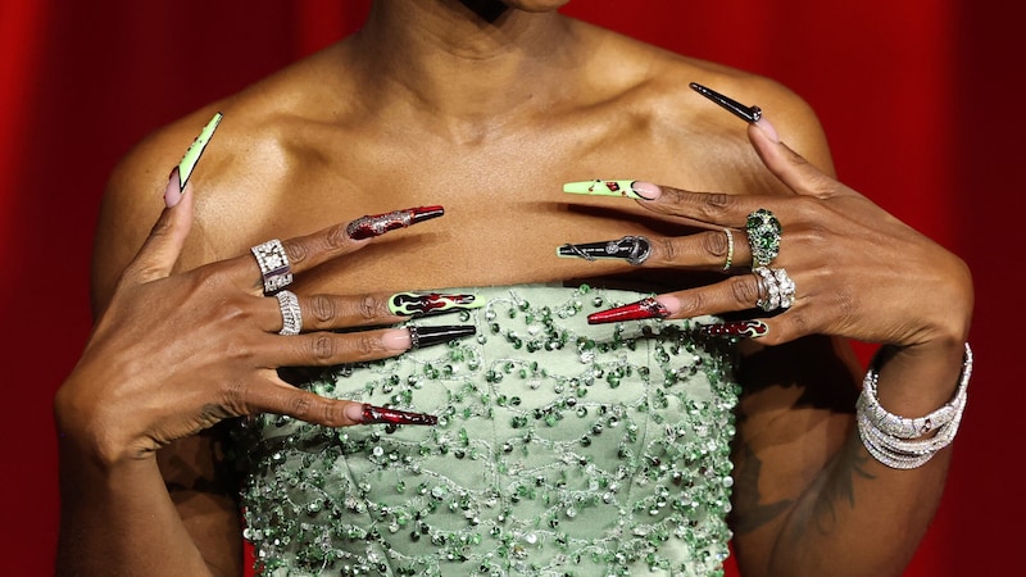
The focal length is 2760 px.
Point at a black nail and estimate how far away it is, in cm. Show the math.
Location: (611, 250)
Opposite edges: (557, 251), (650, 249)
Size in the image = sqrt((650 - 557)**2 + (251 - 249)**2) = 93 px
True size ~ 5.0 cm
Distance from the camera = focal length * true size / size in the image = 2760 * 5.0 / 93 = 148.4 cm
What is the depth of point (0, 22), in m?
1.90
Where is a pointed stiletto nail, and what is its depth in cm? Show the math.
Location: (390, 221)
Opposite edges: (345, 231), (444, 209)
Size in the image = sqrt((444 - 345)**2 + (231 - 209)**2) = 101 px
True size ~ 5.5 cm
Distance from the camera = focal length * true size / size in the image = 2760 * 5.5 / 101 = 150.3 cm
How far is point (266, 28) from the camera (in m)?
1.96
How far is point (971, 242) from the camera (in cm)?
194.6
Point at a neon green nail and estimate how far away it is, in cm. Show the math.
Location: (196, 150)
Opposite edges: (181, 189), (218, 113)
Size in the image = sqrt((218 - 181)**2 + (189 - 113)**2) = 85 px
True size ~ 4.6 cm
Distance from the camera = focal length * true size / size in the image = 2760 * 4.6 / 85 = 149.4 cm
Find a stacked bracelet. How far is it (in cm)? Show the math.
Location: (906, 430)
Opposite edges: (862, 440), (965, 404)
Size in the image = sqrt((965 - 862)**2 + (440 - 404)**2) = 109 px
True size ~ 6.2 cm
Distance from the camera = focal length * true size / size in the image = 2760 * 6.2 / 109 = 157.0 cm
